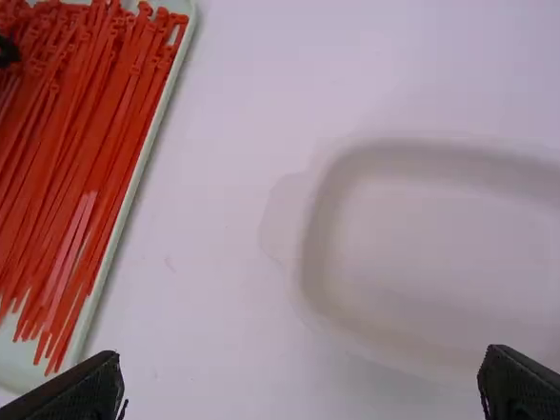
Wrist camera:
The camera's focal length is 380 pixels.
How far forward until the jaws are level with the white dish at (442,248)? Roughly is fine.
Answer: 16 cm from the fingertips.
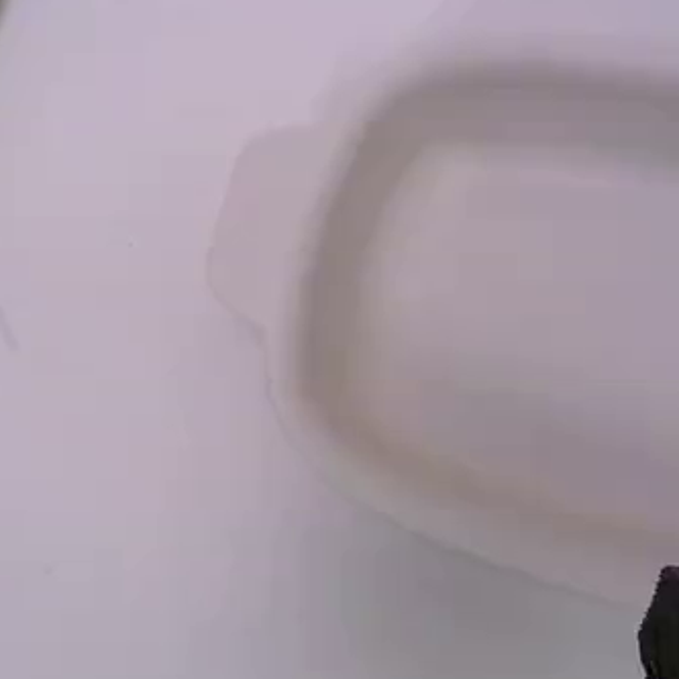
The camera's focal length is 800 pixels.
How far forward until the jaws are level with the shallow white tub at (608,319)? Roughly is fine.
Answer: 15 cm from the fingertips.
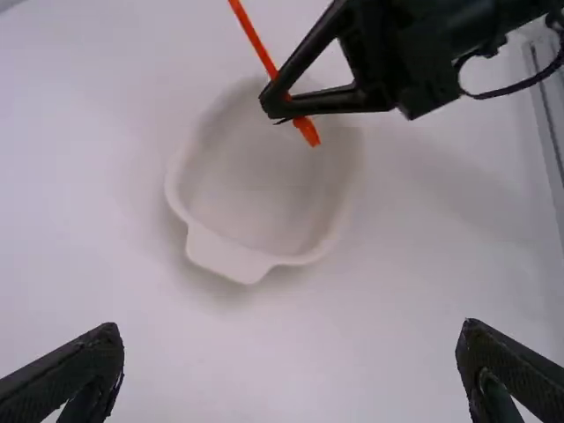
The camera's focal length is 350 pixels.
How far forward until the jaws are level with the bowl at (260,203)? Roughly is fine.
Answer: 21 cm from the fingertips.
